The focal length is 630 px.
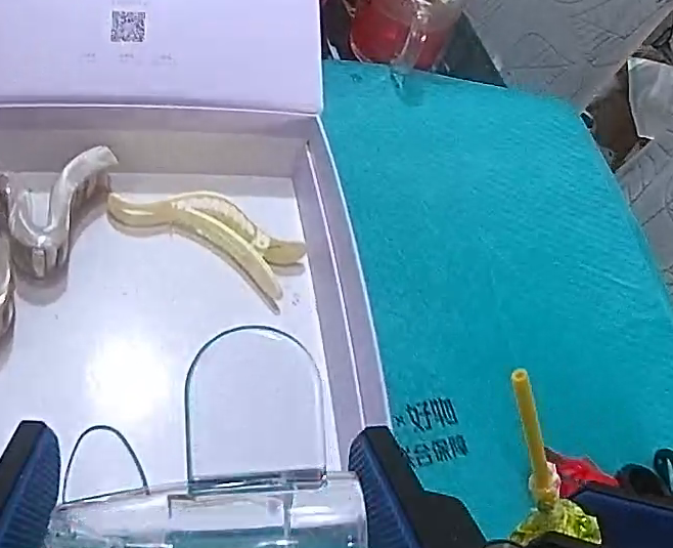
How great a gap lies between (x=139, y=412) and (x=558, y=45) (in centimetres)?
67.3

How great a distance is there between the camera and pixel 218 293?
33.3cm

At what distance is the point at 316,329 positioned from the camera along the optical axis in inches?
13.31

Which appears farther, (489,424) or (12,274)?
(489,424)

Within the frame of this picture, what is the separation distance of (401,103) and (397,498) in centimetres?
39.1

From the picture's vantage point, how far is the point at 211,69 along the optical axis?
0.33 m

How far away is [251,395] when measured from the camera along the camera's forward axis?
1.011 ft

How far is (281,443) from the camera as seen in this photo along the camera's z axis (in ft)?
0.98

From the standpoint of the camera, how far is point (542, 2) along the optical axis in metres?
0.74

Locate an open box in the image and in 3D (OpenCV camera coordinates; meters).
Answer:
(353,296), at (0.008, 0.011, 0.305)

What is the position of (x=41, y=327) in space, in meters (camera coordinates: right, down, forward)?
(-0.148, 0.028, 0.292)

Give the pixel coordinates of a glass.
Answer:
(406, 8)

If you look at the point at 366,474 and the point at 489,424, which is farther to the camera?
the point at 489,424

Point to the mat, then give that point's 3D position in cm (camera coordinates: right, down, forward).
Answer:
(508, 235), at (12.0, -2.6, 42.4)

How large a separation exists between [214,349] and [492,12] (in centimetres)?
68.7

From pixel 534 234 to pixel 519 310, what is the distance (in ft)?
0.22

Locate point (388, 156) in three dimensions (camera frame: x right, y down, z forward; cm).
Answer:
(3.7, -8.0, 42.5)

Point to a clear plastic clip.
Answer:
(200, 537)

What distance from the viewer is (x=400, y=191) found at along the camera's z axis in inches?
16.37

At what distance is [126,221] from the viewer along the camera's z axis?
33.7 cm
